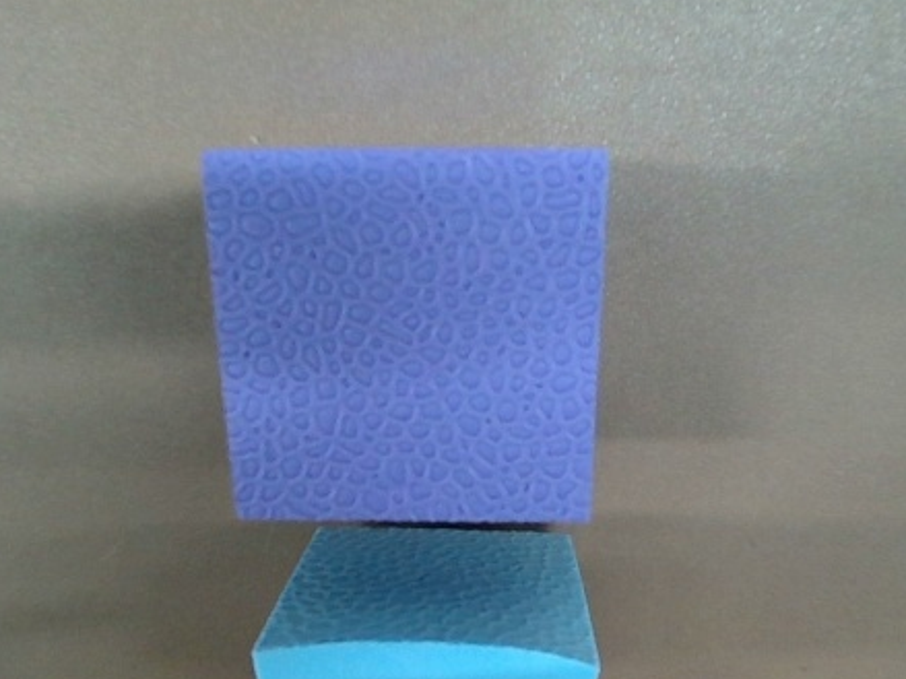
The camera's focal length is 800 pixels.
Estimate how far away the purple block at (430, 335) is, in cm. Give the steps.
Real size ≈ 5.6 cm
Opposite edges: (219, 335), (597, 335)
Size in the image = 597 - 219 = 378 px
Depth = focal length × real size / size in the image = 800 × 5.6 / 378 = 11.9 cm
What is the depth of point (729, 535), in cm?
19.9
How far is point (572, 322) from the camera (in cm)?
11.7
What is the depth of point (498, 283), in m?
0.116
